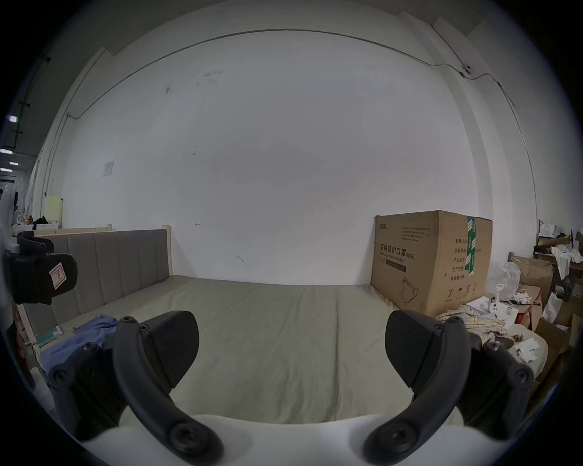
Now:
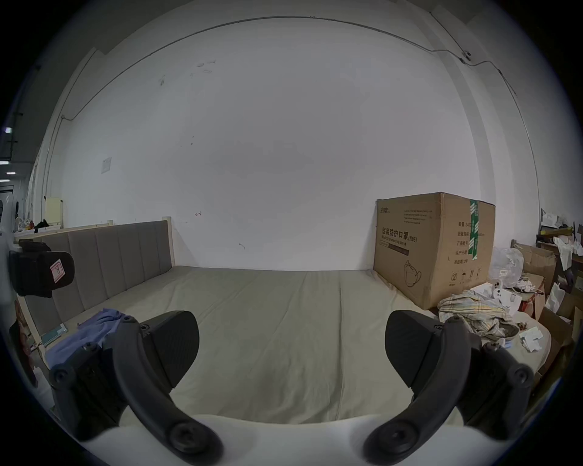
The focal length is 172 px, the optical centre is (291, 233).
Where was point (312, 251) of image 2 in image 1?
[310, 266]
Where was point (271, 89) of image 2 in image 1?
[275, 103]
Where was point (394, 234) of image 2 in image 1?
[392, 250]
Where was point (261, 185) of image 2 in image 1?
[261, 198]
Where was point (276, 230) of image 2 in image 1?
[275, 244]
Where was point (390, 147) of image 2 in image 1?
[390, 163]
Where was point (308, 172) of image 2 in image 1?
[309, 188]
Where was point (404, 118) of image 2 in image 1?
[404, 135]
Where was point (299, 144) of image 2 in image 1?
[300, 159]
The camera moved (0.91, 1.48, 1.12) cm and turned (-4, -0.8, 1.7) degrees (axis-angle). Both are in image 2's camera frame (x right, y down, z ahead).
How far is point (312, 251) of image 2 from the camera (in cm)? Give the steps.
In image 1: (310, 266)
Lens distortion: small
With the camera's turn undone = (310, 266) rotated by (4, 0.8, -1.7) degrees = (313, 253)
Shift in y = 253 - 251 = 2 px, too small to triangulate
Depth ≈ 113.9 cm
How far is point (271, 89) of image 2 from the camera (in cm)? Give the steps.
In image 1: (275, 103)
Lens distortion: too large to triangulate
Depth ≈ 98.9 cm
